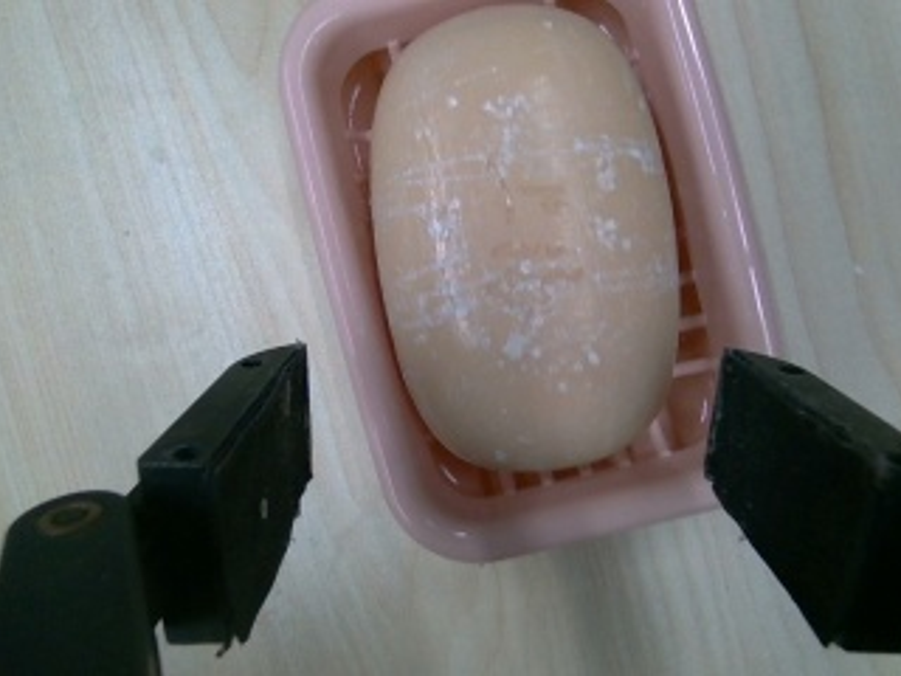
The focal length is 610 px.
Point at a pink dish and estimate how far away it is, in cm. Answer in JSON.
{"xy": [485, 514], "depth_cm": 12.7}
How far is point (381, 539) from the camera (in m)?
0.157
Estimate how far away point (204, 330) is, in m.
0.158
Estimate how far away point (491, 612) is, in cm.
15.7
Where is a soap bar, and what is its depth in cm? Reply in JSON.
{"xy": [522, 218], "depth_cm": 10.8}
